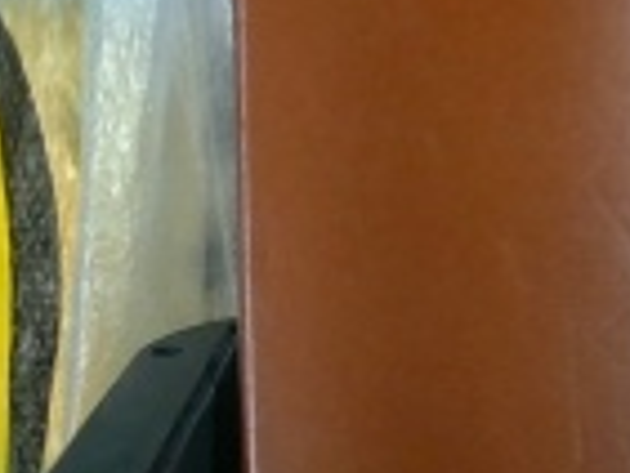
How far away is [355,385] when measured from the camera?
0.07 metres

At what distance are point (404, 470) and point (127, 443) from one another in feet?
0.07

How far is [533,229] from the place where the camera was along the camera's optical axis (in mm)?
73

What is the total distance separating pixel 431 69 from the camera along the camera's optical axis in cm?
7.8

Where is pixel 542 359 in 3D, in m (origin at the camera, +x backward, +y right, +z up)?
(-0.070, 0.017, -0.009)

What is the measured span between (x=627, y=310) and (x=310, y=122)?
0.093 ft

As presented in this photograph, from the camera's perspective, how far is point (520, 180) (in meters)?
0.07

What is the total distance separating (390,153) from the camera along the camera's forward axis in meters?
0.08

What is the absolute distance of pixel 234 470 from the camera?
0.08 metres

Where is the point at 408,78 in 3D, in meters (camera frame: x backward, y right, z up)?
(-0.077, 0.008, 0.012)

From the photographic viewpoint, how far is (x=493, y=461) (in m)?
0.07

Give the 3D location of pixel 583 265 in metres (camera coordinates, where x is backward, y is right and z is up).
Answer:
(-0.072, 0.020, -0.002)

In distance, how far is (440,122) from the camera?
76 millimetres

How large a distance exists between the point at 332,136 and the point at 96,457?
3.0 centimetres

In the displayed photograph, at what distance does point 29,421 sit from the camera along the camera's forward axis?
11.8cm

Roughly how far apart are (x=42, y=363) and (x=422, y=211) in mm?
61
